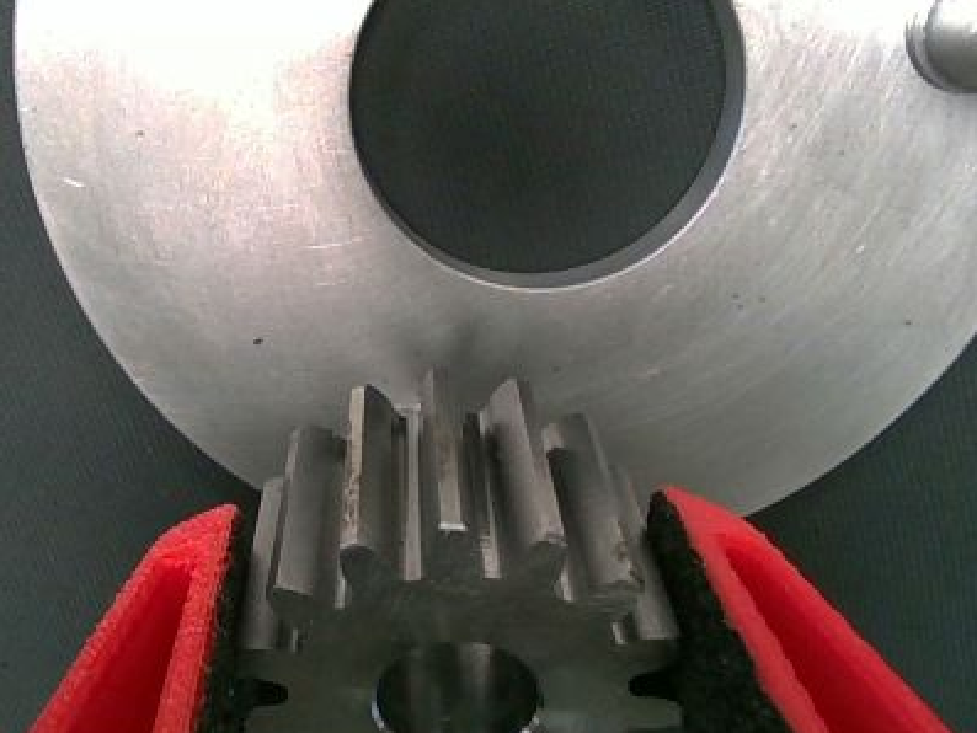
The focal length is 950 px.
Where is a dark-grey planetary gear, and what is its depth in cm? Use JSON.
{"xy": [458, 606], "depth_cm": 8.0}
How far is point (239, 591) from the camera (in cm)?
8.7
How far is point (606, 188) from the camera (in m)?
0.13
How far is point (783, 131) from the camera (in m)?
0.12
